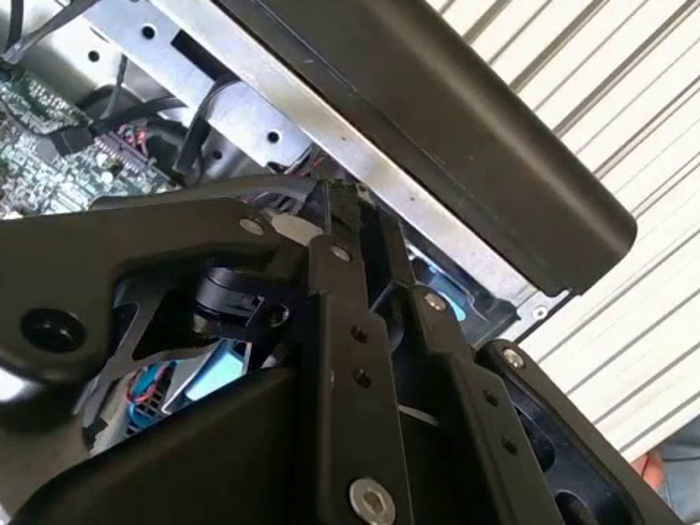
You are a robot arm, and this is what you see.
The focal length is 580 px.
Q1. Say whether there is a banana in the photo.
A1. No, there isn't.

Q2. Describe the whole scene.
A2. A black mechanical gripper fills the lower part of the view, reaching over an opened piece of electronic equipment. Inside the equipment are a green circuit board, dark cables and a silver metal frame, with a long black panel along one edge. A pale, ridged surface lies beyond it at the right.

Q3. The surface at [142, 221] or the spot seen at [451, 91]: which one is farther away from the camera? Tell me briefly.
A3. The spot seen at [451, 91] is further away.

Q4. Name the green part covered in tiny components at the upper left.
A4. A circuit board.

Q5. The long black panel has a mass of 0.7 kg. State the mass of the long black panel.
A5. 0.7 kg

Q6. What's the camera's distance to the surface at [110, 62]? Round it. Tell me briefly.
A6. About 12 in from the camera.

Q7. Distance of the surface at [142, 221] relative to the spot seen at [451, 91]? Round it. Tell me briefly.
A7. About 4 in apart.

